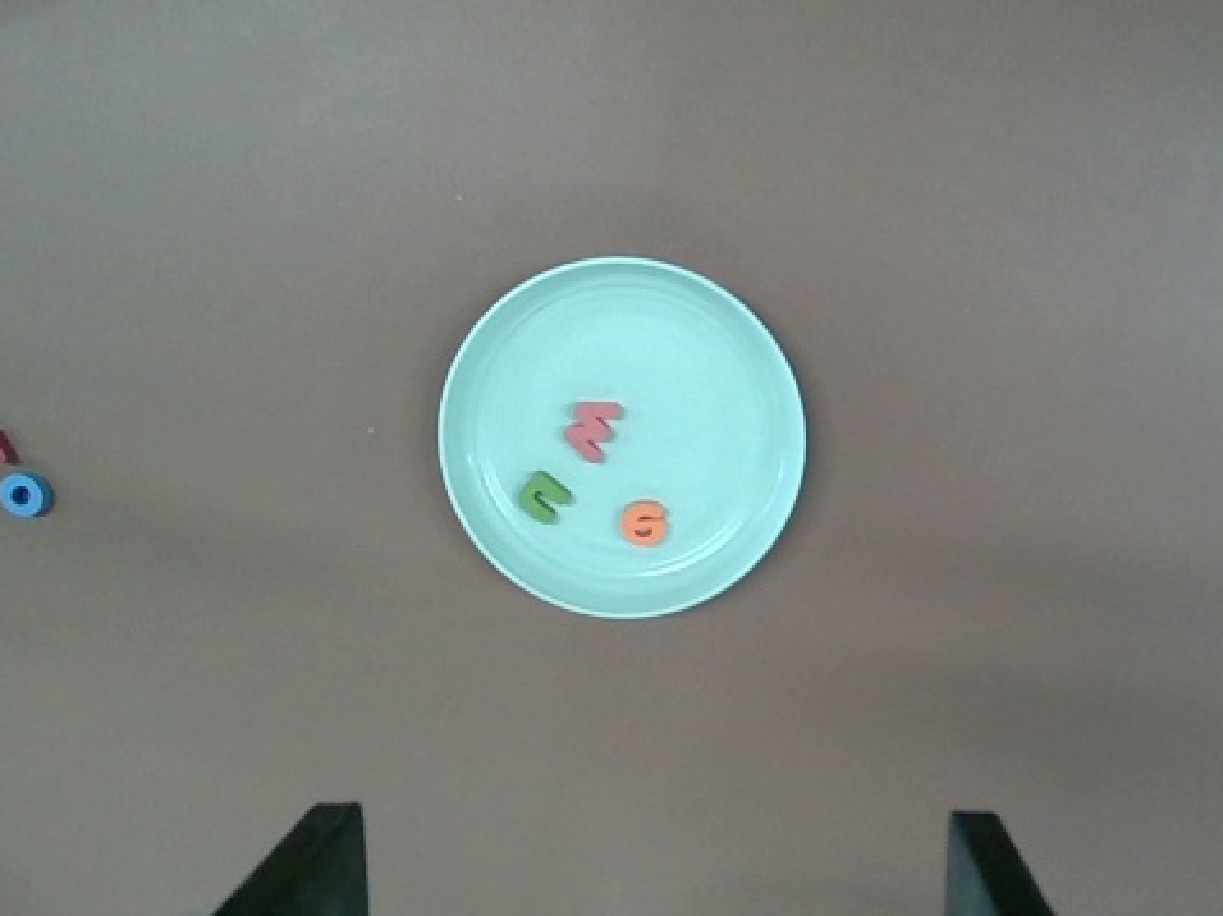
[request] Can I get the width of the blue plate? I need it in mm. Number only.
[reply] 199
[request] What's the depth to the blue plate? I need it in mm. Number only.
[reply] 542
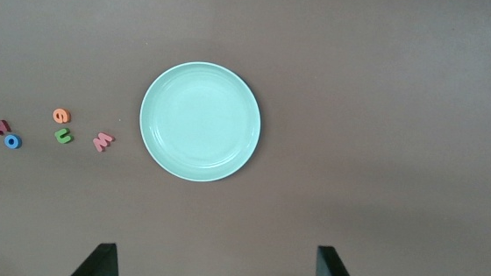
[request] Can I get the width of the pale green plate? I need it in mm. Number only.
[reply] 198
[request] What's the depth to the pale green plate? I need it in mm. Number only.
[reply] 571
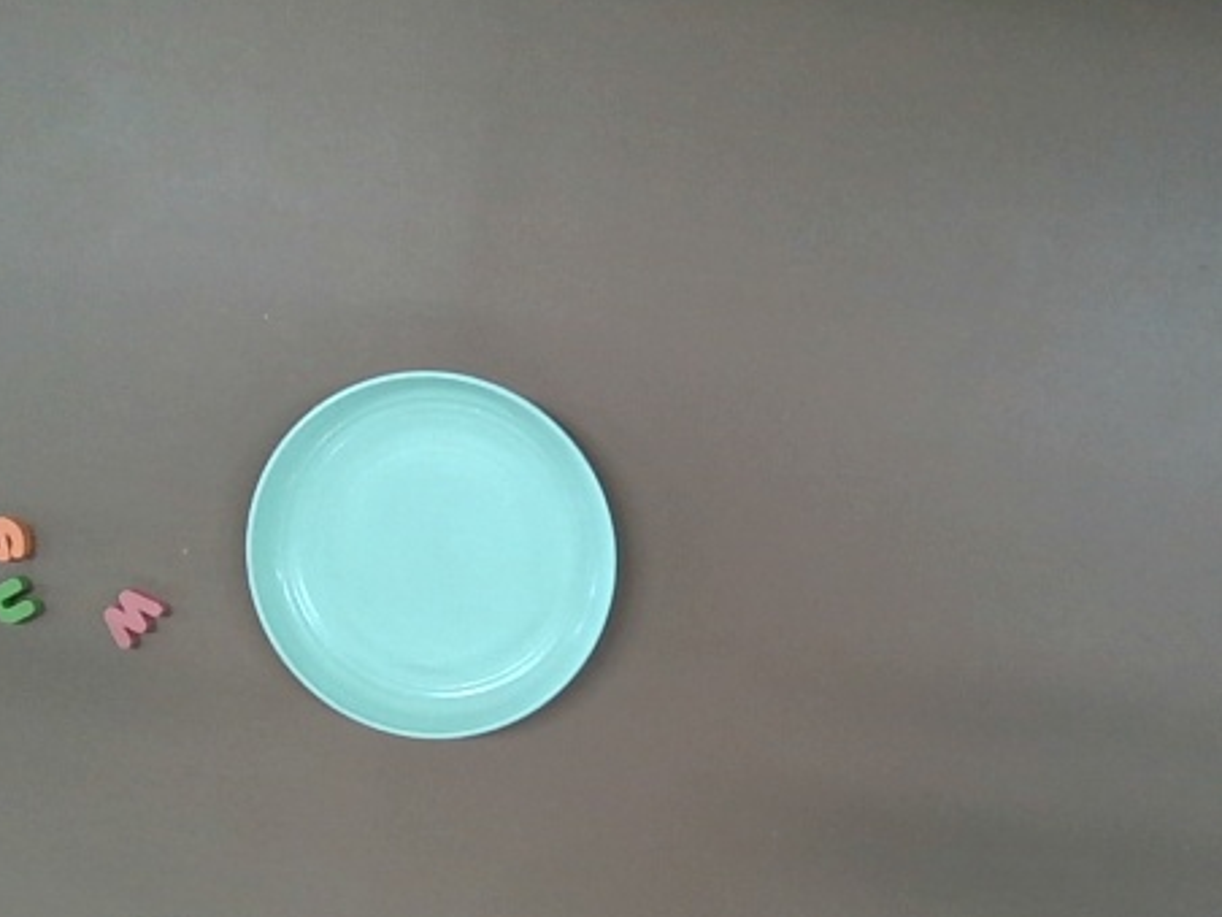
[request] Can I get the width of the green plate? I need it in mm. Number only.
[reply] 199
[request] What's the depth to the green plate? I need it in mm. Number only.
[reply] 575
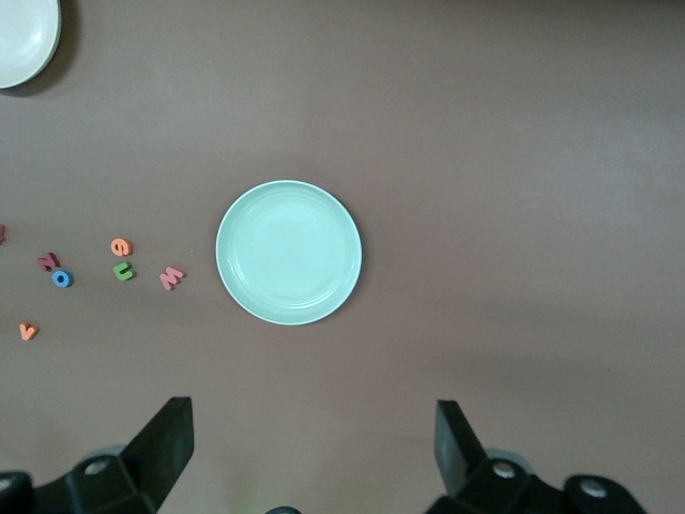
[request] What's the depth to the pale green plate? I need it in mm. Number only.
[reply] 577
